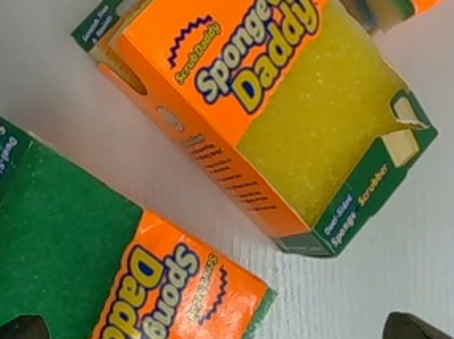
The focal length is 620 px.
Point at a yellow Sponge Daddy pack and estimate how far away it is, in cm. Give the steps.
Position in the image: (238, 53)
Edges: (191, 156), (341, 5)
Size in the image = √((341 − 191)² + (156 − 5)²) = 213 px
True size ≈ 8.1 cm
Depth = focal length × true size ÷ size in the image = 620 × 8.1 ÷ 213 = 23.6 cm
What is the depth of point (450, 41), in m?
0.300
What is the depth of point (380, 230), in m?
0.298
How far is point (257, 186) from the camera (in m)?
0.238
